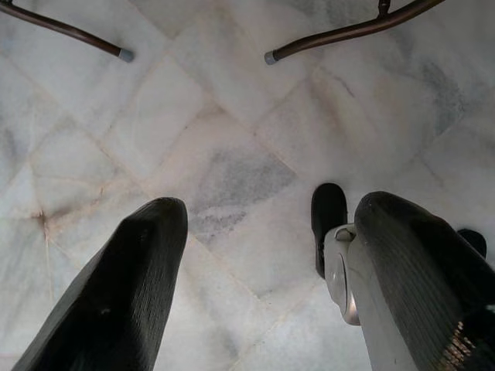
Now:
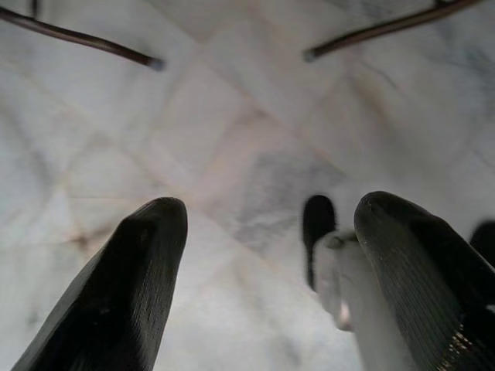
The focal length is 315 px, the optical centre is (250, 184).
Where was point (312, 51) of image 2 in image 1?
[273, 53]
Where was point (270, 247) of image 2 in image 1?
[218, 240]
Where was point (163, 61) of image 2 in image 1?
[134, 53]
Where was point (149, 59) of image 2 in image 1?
[120, 51]
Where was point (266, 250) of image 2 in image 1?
[214, 243]
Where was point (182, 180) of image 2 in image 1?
[140, 168]
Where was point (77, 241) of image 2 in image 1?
[37, 218]
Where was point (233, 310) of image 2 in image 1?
[177, 298]
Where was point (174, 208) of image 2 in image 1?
on the gripper
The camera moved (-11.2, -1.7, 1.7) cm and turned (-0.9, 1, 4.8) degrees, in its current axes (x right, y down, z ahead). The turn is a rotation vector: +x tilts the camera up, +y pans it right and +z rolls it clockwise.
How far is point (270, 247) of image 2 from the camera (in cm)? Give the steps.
Match in image 1: (218, 240)
Lens distortion: small
Corrected for the turn = (218, 240) rotated by (0.9, -1, -4.8) degrees = (217, 238)
Disparity in x = 217 - 270 = -53 px
Pixels from centre = 217 - 250 = -33 px
Depth = (focal length * move right - pixels from centre * move ahead) / disparity = (315 * (-11.2) - (-33) * 1.7) / (-53) = (-3528 - (-56.1)) / (-53) = -3471.9 / (-53) = 65.5 cm
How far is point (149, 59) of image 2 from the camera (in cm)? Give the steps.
Match in image 1: (120, 51)
Lens distortion: small
Corrected for the turn = (120, 51) rotated by (0.9, -1, -4.8) degrees = (102, 56)
Disparity in x = 102 - 149 = -47 px
Pixels from centre = 102 - 250 = -148 px
Depth = (focal length * move right - pixels from centre * move ahead) / disparity = (315 * (-11.2) - (-148) * 1.7) / (-47) = (-3528 - (-251.6)) / (-47) = -3276.4 / (-47) = 69.7 cm
